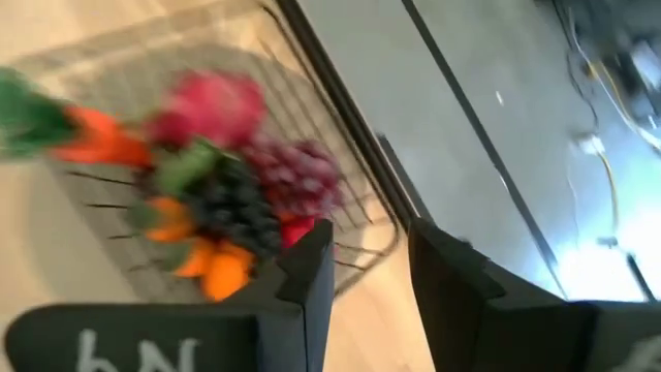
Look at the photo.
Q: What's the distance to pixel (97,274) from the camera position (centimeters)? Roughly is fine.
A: 34
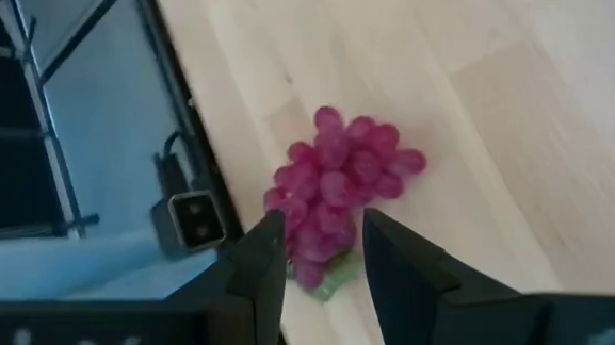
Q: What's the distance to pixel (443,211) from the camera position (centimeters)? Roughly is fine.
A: 22
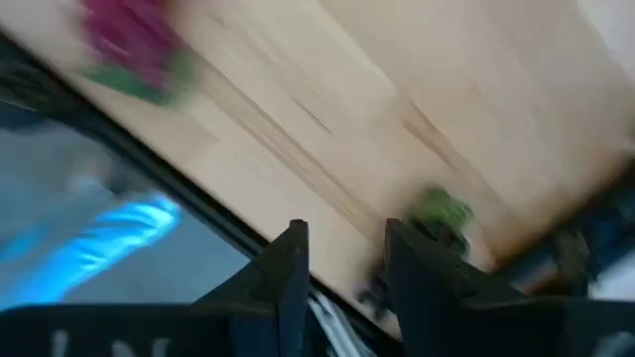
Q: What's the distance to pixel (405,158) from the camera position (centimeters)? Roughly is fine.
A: 30
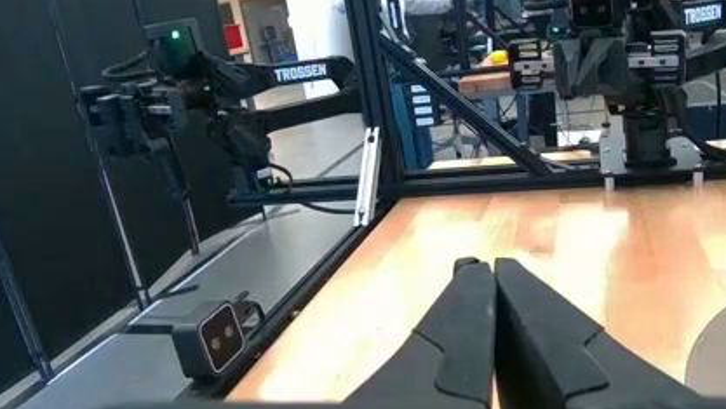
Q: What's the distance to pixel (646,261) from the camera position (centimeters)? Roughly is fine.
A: 51
